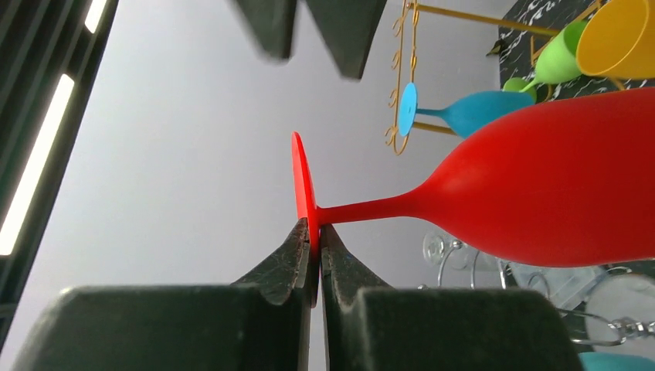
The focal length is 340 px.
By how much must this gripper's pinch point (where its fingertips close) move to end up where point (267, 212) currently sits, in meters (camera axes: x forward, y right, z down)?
(0.565, -0.112, 0.034)

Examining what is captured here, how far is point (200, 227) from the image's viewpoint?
692 mm

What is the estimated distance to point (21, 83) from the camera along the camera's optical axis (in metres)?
1.83

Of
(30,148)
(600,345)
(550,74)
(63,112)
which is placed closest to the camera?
(600,345)

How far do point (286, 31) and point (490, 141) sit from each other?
0.10 m

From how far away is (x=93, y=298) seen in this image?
0.03 meters

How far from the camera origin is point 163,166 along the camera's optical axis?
712 mm

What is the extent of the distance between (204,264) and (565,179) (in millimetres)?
661

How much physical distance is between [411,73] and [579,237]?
0.78 m

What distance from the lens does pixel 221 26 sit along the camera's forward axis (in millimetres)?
805

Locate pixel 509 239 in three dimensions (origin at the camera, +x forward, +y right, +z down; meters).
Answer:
(0.140, 0.079, 0.022)

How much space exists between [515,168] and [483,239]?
0.111 feet

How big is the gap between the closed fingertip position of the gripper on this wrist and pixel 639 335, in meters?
0.52

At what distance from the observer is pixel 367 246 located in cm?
71.9

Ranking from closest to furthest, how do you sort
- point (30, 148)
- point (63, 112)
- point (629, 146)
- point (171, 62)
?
point (629, 146) < point (171, 62) < point (30, 148) < point (63, 112)

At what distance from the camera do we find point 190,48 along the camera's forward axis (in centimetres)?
78.2

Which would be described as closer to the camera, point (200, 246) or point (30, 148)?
point (200, 246)

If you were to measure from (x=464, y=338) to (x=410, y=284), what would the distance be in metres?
0.72

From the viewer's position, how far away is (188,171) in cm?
71.6

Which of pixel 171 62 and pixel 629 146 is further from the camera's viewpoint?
pixel 171 62

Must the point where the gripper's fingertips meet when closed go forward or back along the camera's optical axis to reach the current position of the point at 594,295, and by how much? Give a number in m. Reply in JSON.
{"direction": "forward", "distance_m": 0.343}

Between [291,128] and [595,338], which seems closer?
[595,338]

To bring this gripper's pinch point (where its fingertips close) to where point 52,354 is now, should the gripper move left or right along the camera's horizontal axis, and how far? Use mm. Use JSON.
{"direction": "left", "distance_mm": 22}

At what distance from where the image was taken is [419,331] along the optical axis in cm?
3.1

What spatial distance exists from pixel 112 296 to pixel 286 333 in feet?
0.08

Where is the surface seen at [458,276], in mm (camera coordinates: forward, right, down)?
(719, 297, 189)

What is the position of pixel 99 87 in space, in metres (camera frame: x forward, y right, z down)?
(0.733, -0.494, -0.224)
